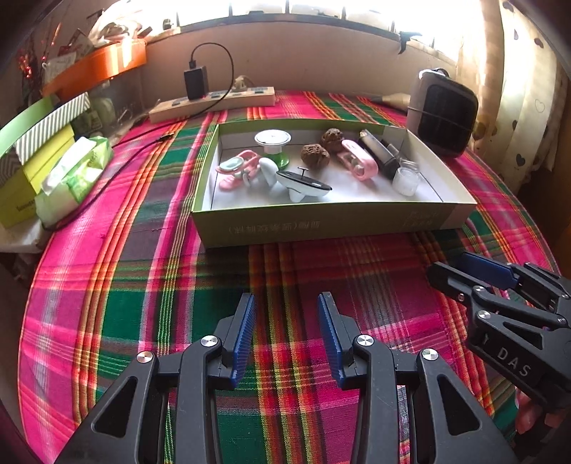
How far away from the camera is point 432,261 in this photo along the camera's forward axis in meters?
0.15

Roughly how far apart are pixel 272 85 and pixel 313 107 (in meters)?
0.19

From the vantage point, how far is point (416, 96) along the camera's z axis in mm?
225

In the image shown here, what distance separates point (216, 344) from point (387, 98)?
1.903ft

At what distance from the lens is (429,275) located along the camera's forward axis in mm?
130

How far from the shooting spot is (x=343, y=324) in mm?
89

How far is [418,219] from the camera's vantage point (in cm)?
15.0

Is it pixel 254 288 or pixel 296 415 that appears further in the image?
pixel 254 288

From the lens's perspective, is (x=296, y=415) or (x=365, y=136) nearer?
(x=296, y=415)

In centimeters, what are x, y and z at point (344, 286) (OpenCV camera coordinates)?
(3.8, 2.8, 13.6)

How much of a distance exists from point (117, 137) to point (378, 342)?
0.51 m

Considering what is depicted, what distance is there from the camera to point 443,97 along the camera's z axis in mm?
201

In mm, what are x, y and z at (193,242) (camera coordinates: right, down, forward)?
(-69, 0, 154)

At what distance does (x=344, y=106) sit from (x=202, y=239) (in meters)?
0.41

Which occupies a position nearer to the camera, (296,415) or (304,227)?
(296,415)

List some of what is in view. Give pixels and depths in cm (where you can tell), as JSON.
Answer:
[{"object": "tissue pack", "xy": [74, 175]}, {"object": "power strip", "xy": [211, 98], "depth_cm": 33.0}, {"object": "plaid-covered worktop", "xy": [142, 285], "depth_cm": 13.0}]

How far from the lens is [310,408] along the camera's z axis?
90 millimetres

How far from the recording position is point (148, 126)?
328 millimetres
